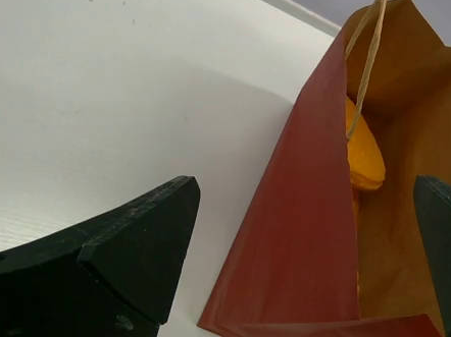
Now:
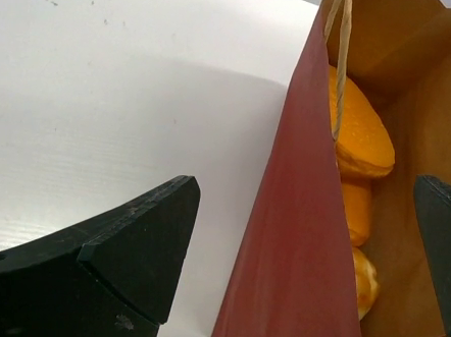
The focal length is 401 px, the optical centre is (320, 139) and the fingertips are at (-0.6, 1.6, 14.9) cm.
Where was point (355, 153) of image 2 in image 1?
[352, 165]
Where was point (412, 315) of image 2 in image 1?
[392, 310]
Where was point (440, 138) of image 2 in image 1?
[427, 160]
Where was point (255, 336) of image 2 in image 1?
[249, 316]
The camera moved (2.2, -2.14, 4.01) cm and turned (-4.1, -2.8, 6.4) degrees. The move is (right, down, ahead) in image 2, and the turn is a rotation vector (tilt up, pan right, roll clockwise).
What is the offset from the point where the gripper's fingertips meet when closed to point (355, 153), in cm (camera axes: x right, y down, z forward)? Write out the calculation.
Match in image 1: (352, 165)
Lens distortion: small
Without the rotation = (352, 165) rotated by (4.1, 2.8, -6.4) degrees = (373, 132)
Shift in y = 132 - 153 = -21 px
Pixels from centre = 132 - 139 = -7 px
Depth = (focal length * move down - pixels from centre * move ahead) / shift = (401 * (-2.14) - (-7) * 4.01) / (-21) = (-858.14 - (-28.07)) / (-21) = -830.07 / (-21) = 39.5 cm
Right of the camera = (x - centre x) * depth / focal length = (355 - 320) * 39.5 / 401 = 3.4 cm
Down from the camera = (y - centre y) * depth / focal length = (153 - 139) * 39.5 / 401 = 1.4 cm
From the fingertips = (right, down, depth) - fingertips = (3.4, 1.4, 39.5) - (-0.6, 1.6, 14.9) = (4.0, -0.2, 24.6) cm
Between the fingers? no
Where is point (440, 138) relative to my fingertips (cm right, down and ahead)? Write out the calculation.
Match in image 1: (427, 160)
Lens distortion: small
Without the rotation = (427, 160) rotated by (4.1, 2.8, -6.4) degrees = (448, 118)
Shift in y = 118 - 138 = -20 px
Pixels from centre = 118 - 139 = -21 px
Depth = (focal length * move down - pixels from centre * move ahead) / shift = (401 * (-2.14) - (-21) * 4.01) / (-20) = (-858.14 - (-84.21)) / (-20) = -773.93 / (-20) = 38.7 cm
Right of the camera ~ 11.7 cm
Down from the camera ~ 0.0 cm
From the fingertips = (right, down, depth) - fingertips = (11.7, 0.0, 38.7) - (-0.6, 1.6, 14.9) = (12.3, -1.6, 23.8) cm
Between the fingers? no
